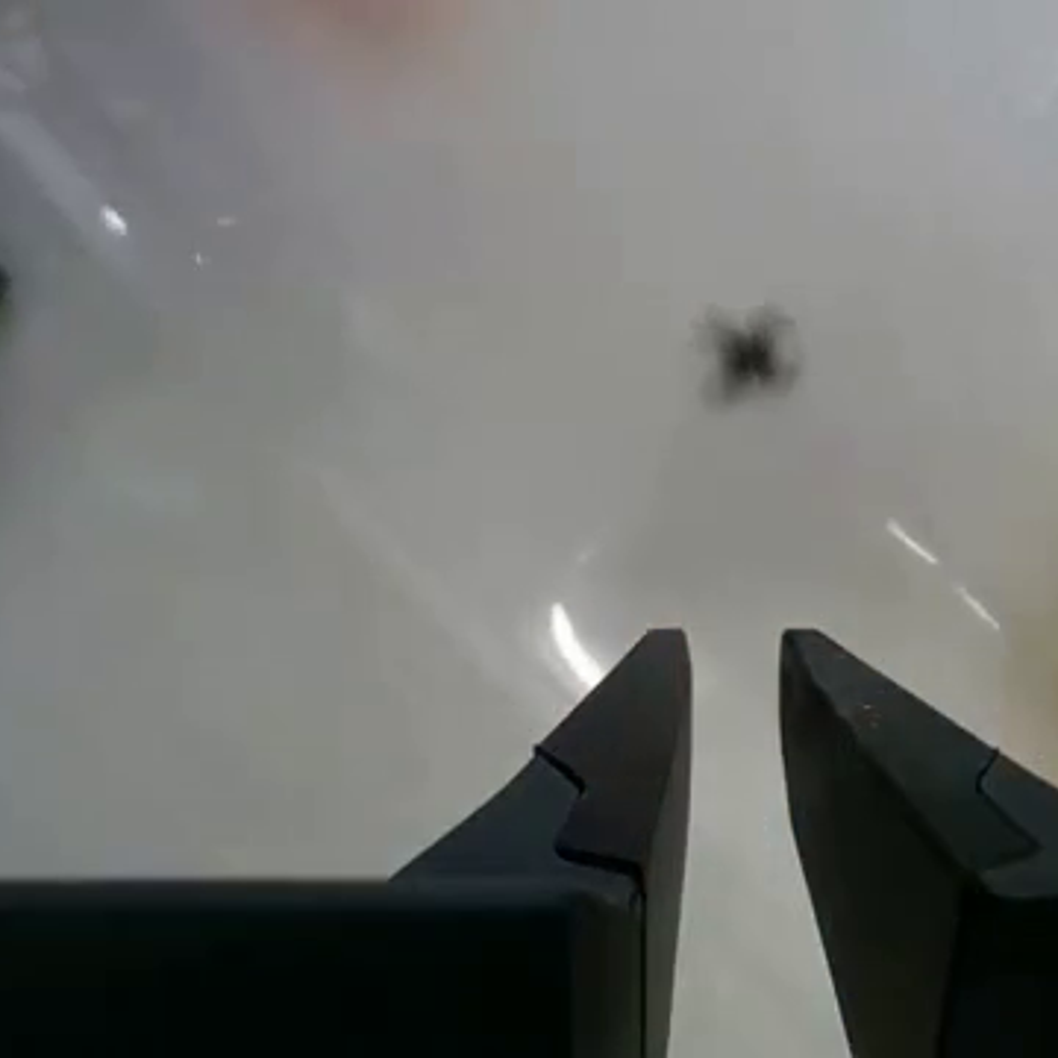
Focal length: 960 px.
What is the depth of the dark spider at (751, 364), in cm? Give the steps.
True span ≈ 2.4 cm
Opposite edges: (746, 317), (755, 390)
Span in the image = √((755 - 746)² + (390 - 317)²) = 74 px
Distance from the camera = focal length × true span / span in the image = 960 × 2.4 / 74 = 31.1 cm
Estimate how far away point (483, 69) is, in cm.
31.5
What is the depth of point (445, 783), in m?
0.315
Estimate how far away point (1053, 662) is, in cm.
30.0
